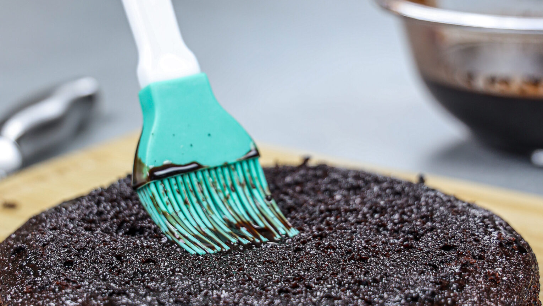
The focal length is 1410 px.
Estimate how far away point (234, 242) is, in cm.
48.5
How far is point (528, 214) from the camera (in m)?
0.574
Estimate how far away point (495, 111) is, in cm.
61.6
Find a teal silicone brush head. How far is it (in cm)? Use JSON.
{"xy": [200, 170], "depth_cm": 48.8}
